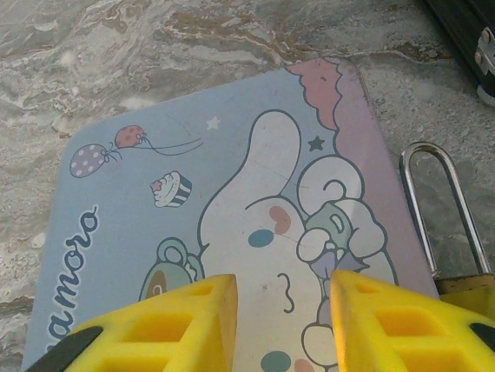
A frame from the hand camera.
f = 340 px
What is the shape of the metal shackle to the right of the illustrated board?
An elongated U shape

If the gripper moves 2.8 centimeters in the direction it points, is it still short of the padlock at (470, 284), or not? (yes/no)
No

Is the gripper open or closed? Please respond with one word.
Open

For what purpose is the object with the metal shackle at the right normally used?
It is normally used to fasten something shut so that it cannot be opened without authorisation.

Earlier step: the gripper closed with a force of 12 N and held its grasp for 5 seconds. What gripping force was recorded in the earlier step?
12 N

